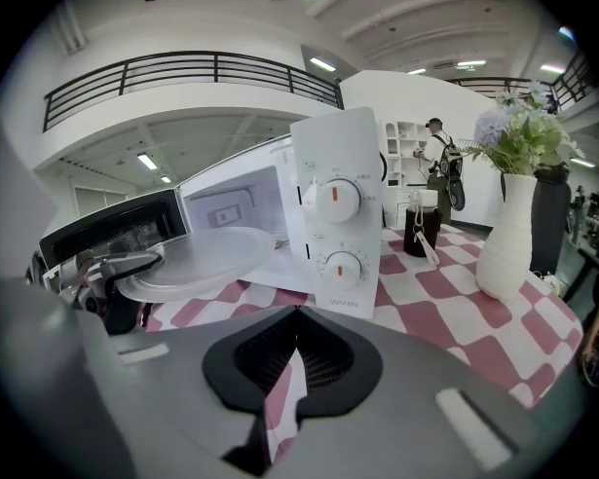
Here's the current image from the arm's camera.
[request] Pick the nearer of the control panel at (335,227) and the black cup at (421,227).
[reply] control panel
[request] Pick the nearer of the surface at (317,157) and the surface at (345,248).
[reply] surface at (317,157)
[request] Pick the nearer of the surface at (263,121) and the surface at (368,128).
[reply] surface at (368,128)
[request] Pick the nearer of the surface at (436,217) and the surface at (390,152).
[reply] surface at (436,217)
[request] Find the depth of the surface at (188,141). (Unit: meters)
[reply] 2.412
